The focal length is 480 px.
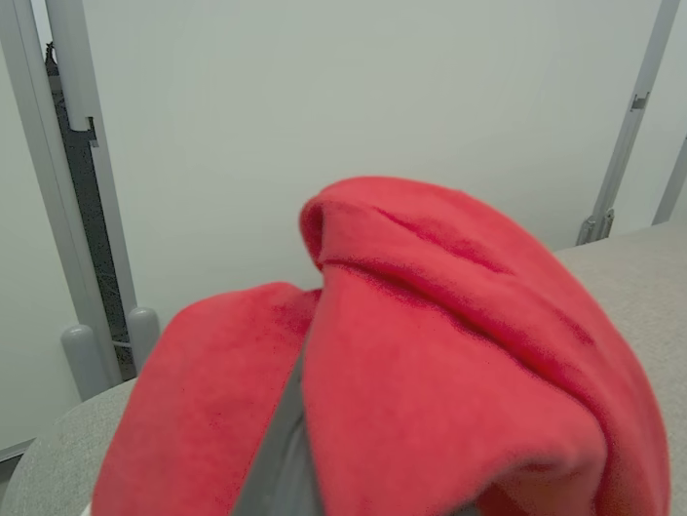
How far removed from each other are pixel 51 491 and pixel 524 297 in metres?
0.36

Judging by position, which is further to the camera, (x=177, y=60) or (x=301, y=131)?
(x=301, y=131)

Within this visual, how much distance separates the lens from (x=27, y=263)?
0.57 m

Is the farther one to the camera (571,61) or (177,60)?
(571,61)

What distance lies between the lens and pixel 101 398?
0.40m

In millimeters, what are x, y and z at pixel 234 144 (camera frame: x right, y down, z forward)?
(-143, -147, 635)

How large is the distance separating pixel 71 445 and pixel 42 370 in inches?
13.71

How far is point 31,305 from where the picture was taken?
0.59m

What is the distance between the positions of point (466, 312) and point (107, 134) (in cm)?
58.1

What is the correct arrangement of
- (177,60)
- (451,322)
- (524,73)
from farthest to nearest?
(524,73) > (177,60) > (451,322)

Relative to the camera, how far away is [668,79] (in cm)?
99.7

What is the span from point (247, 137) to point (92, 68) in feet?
0.62

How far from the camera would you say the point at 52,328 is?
0.62 metres

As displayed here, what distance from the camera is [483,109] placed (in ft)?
2.70

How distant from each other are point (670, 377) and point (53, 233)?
0.66 metres

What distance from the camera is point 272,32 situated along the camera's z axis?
23.41 inches

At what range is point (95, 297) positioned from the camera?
0.64 metres

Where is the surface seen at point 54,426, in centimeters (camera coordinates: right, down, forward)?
(-23.2, 13.5, 37.8)

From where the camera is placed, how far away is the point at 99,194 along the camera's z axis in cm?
58.1

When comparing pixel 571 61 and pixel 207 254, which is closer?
pixel 207 254

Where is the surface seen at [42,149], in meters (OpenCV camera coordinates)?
(-0.329, -0.118, 0.531)

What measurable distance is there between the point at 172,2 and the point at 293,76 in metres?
0.16

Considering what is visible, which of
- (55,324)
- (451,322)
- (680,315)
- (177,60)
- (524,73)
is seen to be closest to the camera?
(451,322)
